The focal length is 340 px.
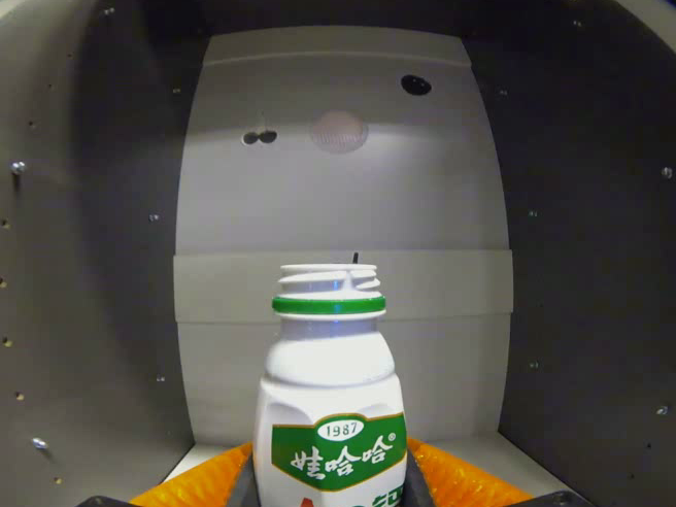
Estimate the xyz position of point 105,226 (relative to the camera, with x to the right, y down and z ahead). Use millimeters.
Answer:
(-166, -27, 195)

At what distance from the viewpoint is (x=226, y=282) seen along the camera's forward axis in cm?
30.0

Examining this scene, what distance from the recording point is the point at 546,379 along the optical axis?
0.771 ft

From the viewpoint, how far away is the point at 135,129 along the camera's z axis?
0.742ft

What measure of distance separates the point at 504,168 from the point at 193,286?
36.1cm

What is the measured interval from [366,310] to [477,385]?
11.27 inches

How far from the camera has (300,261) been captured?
0.305 metres

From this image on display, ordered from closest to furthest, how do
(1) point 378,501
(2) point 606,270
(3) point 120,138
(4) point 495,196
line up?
1. (1) point 378,501
2. (2) point 606,270
3. (3) point 120,138
4. (4) point 495,196

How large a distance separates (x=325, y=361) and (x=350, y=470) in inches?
1.63

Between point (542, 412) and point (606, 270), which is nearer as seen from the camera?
point (606, 270)

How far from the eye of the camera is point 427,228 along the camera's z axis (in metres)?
0.325

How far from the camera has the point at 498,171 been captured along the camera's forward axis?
341mm

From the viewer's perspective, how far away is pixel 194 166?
0.327 meters

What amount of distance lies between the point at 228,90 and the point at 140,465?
455mm

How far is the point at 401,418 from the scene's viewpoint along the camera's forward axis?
0.095 metres

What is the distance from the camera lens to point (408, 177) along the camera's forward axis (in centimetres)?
33.4

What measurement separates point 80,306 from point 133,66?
228mm

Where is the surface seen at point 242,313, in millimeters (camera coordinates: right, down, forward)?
(-90, 64, 297)

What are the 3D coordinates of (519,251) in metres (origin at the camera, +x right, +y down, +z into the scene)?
(0.188, -0.006, 0.305)

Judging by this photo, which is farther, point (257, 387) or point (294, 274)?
point (257, 387)

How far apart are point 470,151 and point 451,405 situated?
1.051 feet

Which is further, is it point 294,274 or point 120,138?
point 120,138

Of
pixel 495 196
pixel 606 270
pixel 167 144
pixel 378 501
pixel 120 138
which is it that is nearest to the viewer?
pixel 378 501
